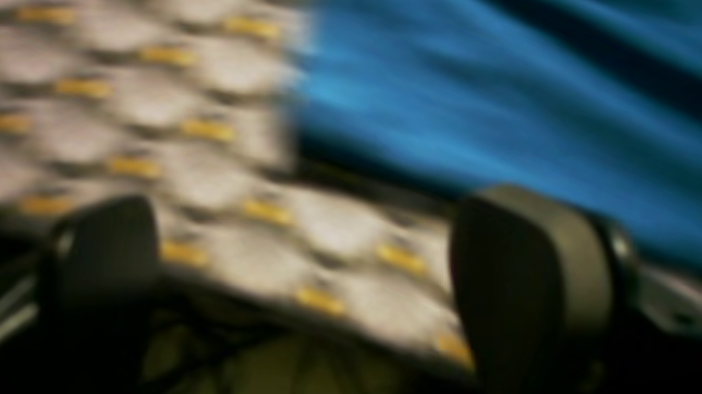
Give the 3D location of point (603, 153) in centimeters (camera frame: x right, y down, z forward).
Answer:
(7.9, -1.3, 18.0)

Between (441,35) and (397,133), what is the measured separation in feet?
0.137

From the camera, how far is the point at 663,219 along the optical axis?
17.3cm

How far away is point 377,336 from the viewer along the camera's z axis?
0.149 meters

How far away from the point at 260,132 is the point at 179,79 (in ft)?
0.101

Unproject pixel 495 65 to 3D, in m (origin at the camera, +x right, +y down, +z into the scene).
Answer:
(0.046, -0.042, 0.188)

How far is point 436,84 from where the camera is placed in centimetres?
18.2

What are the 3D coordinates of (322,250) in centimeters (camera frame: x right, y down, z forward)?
(-0.8, 1.6, 15.7)

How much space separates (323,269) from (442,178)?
0.148ft

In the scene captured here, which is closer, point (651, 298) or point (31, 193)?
point (651, 298)

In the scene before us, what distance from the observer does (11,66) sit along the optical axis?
0.548ft

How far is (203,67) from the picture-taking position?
0.176 metres

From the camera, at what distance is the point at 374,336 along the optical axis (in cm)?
14.9

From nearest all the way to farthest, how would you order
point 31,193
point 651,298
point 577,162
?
1. point 651,298
2. point 31,193
3. point 577,162

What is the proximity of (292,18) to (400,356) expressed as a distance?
0.113 meters

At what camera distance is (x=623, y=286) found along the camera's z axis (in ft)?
0.240

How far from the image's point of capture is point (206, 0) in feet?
0.610

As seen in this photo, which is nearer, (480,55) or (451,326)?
(451,326)

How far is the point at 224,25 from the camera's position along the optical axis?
7.20 inches

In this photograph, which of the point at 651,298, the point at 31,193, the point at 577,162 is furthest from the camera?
the point at 577,162

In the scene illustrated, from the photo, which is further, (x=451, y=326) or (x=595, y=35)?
(x=595, y=35)
